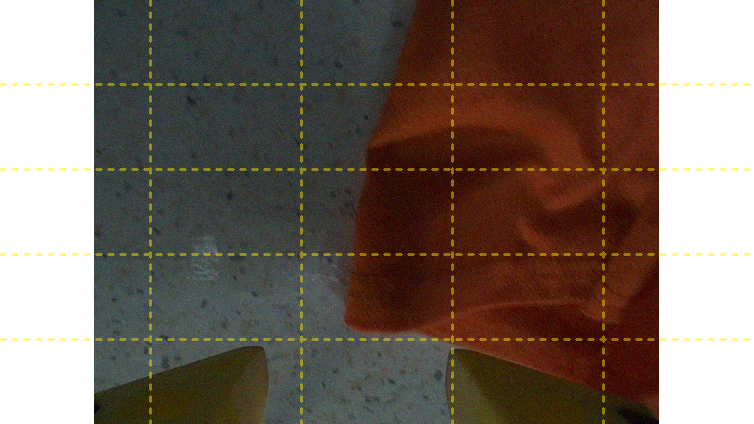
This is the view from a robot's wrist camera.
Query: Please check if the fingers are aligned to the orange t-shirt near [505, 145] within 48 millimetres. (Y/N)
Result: N
